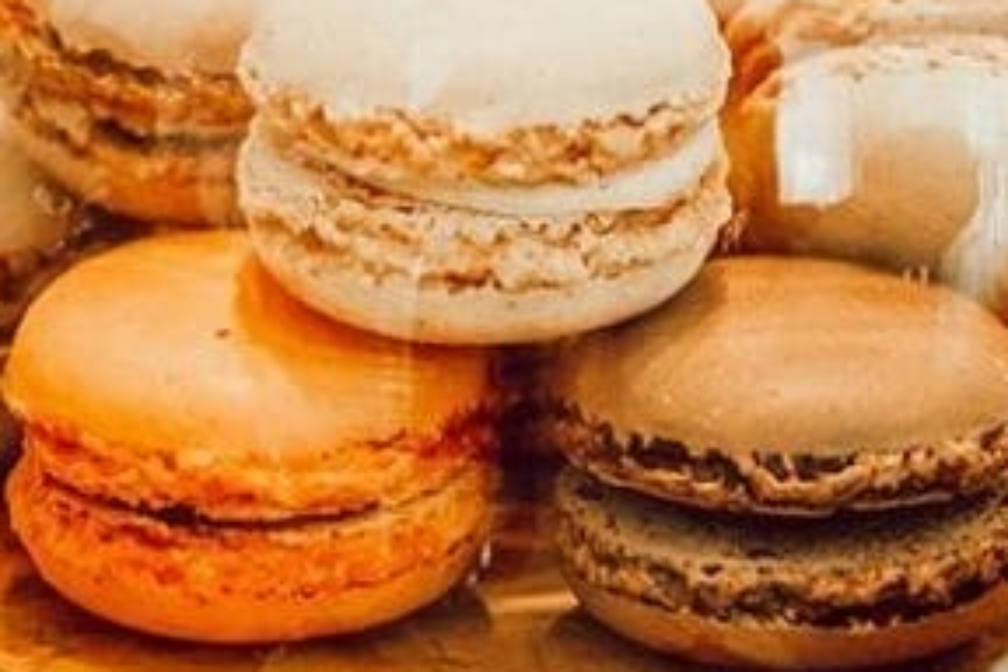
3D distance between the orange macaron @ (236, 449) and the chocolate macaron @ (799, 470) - 51 mm
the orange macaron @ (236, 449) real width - 46 mm
